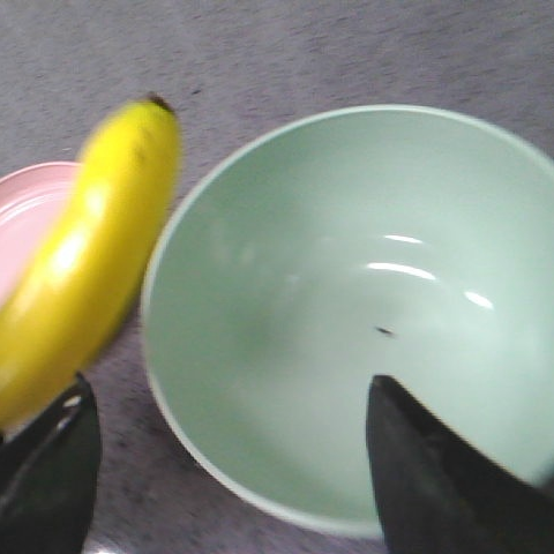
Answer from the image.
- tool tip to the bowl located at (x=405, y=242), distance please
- approximately 234 millimeters
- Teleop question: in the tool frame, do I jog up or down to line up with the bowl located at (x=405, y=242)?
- down
